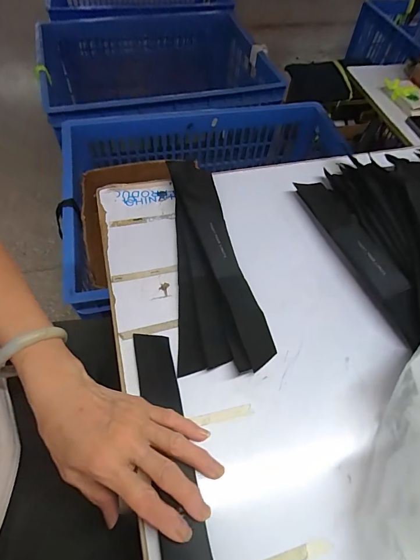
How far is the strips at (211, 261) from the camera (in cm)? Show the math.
Endpoints: (191, 161), (202, 370)
True size ≈ 25.5 cm
Apparent size = √((202 − 191)² + (370 − 161)²) = 209 px
Focal length ≈ 340 px
Distance from the camera = focal length × true size ÷ apparent size = 340 × 25.5 ÷ 209 = 41.5 cm
